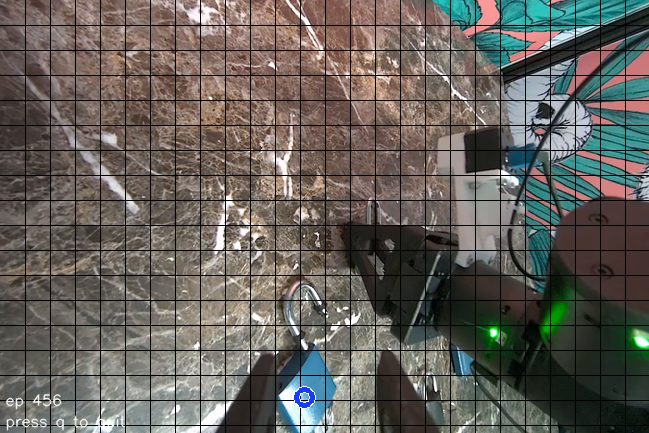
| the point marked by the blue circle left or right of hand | left |
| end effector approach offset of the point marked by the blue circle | 0.08 m |
